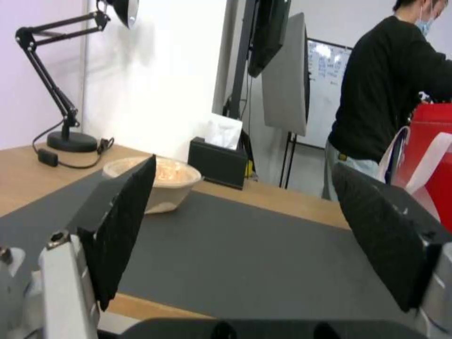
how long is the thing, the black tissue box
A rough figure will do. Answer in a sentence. The true length of the black tissue box, not its pixel size, is 19cm.
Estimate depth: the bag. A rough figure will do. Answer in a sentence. The depth at the bag is 39cm.
